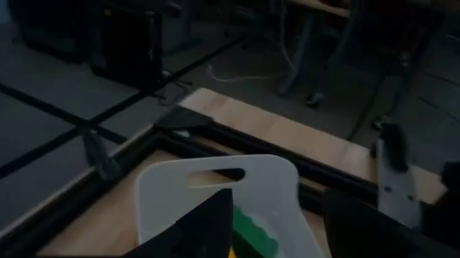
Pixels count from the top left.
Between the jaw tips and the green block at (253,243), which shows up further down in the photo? The green block at (253,243)
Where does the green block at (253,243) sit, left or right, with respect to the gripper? Left
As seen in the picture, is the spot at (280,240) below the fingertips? Yes
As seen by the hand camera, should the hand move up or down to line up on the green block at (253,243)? Down
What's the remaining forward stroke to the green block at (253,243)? 9.9 cm
